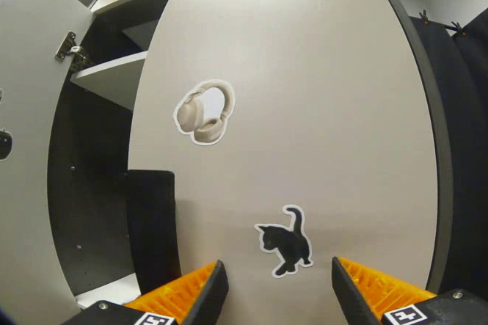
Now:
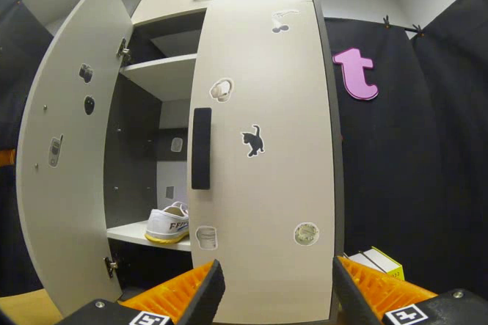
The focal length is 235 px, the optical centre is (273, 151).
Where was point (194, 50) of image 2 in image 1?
hidden
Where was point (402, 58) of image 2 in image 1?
[447, 58]
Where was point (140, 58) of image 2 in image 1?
[103, 57]
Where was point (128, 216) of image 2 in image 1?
[105, 277]
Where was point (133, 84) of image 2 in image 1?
[93, 95]
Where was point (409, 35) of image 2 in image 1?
[450, 33]
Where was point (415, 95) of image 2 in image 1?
[466, 104]
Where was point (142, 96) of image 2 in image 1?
[106, 111]
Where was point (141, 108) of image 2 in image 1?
[108, 130]
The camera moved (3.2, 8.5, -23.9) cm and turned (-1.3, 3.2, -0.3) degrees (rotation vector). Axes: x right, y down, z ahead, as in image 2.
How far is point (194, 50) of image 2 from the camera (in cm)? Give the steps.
Match in image 1: hidden, so can't triangulate
Estimated depth ≈ 70.8 cm
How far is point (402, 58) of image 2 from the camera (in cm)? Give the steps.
Match in image 1: (447, 58)
Lens distortion: too large to triangulate
Estimated depth ≈ 96.6 cm
